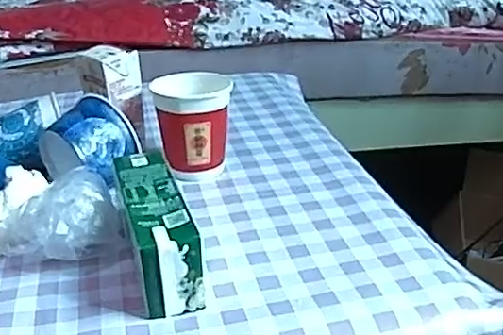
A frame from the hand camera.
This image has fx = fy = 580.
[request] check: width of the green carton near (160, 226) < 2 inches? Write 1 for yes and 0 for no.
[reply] 1
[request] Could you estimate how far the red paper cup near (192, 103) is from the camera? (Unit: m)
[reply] 0.458 metres
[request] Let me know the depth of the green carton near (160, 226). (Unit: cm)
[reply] 34.0 centimetres
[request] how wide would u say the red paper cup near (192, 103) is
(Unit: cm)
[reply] 5.6 centimetres
